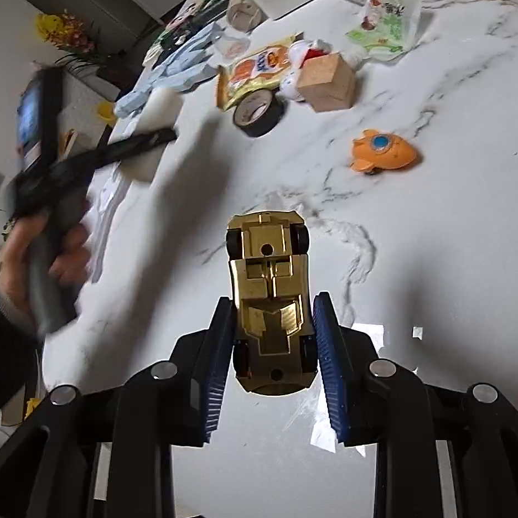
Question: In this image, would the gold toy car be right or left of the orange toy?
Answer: left

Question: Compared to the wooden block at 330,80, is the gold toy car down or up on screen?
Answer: down

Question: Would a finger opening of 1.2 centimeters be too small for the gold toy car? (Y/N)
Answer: Y

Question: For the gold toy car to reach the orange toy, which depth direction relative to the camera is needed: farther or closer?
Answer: farther

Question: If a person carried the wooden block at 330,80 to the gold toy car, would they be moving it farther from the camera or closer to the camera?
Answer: closer

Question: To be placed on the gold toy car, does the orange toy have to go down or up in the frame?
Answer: down

